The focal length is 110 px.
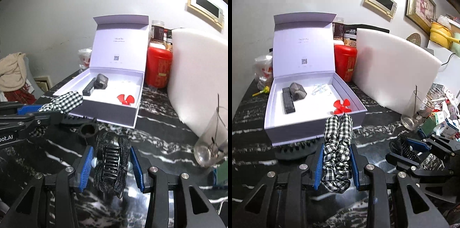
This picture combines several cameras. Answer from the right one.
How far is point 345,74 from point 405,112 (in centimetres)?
26.3

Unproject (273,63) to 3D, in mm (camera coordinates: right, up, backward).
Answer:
(-235, 175, -270)

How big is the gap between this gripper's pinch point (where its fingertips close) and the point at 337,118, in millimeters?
35

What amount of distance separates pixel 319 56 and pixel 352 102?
0.208 metres

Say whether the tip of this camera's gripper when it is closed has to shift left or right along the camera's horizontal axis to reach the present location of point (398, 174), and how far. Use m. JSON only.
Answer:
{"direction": "right", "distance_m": 0.055}

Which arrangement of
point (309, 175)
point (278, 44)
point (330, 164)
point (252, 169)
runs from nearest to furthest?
point (309, 175)
point (330, 164)
point (252, 169)
point (278, 44)

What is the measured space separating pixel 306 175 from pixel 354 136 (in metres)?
0.195

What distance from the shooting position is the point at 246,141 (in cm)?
17.1

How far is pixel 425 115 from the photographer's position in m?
0.251

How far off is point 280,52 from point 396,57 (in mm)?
373

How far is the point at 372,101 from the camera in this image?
386 mm

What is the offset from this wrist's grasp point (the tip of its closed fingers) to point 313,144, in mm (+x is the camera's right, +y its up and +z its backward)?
(-52, -21, -73)

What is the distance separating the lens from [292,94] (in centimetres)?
28.7

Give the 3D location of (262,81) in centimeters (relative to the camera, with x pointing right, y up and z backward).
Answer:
(-29.3, 12.0, -28.4)

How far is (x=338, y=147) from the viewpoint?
107 mm

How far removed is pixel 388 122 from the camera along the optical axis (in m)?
0.318

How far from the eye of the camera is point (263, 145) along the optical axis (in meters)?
0.181

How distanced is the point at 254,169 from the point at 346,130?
0.205m

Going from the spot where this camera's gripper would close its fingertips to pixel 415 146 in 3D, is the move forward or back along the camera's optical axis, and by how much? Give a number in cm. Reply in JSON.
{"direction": "forward", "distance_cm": 2.0}

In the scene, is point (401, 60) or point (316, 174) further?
point (401, 60)

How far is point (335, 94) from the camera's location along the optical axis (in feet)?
1.186

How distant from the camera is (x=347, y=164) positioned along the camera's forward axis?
3.91 inches

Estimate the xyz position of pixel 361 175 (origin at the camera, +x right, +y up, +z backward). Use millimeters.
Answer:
(13, -46, -72)

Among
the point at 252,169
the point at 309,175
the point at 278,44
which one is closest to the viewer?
the point at 309,175

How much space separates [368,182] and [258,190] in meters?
0.078

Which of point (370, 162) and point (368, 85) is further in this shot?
point (368, 85)
